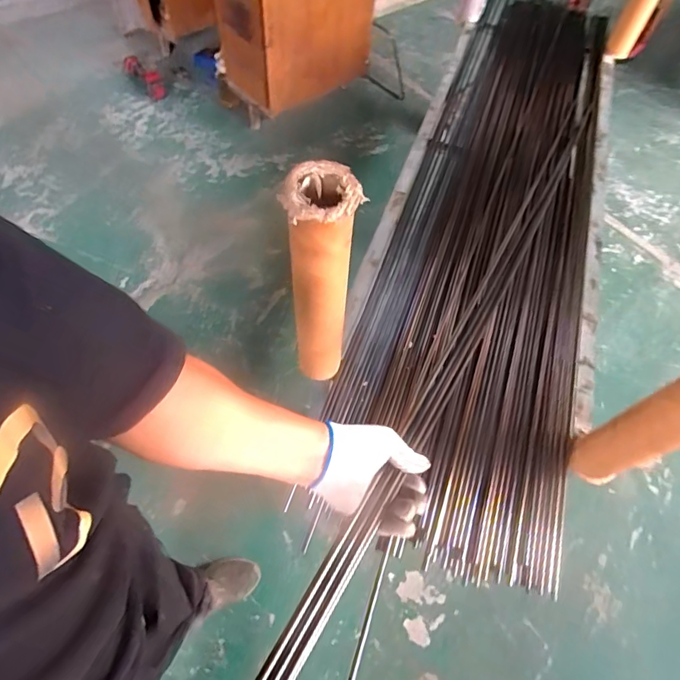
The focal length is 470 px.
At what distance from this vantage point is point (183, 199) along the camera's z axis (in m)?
2.054

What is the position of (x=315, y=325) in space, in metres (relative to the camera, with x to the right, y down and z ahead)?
(-0.042, -0.025, 0.801)

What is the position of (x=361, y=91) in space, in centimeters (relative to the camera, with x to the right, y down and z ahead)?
(11.5, -132.3, 249.5)

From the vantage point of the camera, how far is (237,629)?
124.7cm

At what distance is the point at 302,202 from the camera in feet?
1.962

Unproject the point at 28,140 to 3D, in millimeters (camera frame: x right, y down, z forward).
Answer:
(-1386, -886, 2090)

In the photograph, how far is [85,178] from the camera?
210.4 cm

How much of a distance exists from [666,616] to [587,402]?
2.646 ft

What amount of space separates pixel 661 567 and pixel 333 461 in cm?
136.9

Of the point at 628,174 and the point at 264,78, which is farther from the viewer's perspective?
the point at 628,174

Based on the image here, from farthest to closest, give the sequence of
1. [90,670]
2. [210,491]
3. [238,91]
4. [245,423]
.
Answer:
[238,91]
[210,491]
[245,423]
[90,670]

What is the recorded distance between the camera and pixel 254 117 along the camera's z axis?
2216 millimetres

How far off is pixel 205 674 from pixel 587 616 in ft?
3.418

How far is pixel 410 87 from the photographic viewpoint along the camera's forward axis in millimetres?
2392

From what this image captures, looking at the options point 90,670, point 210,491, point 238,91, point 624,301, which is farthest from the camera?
point 238,91

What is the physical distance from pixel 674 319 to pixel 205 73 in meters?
2.353

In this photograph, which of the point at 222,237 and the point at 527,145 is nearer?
the point at 527,145

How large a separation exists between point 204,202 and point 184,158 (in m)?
0.263

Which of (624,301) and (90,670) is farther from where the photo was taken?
(624,301)

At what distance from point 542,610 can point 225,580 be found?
89.4 centimetres

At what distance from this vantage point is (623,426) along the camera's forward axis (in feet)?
2.610

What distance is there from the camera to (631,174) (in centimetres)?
222.0

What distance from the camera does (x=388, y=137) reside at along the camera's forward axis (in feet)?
7.685
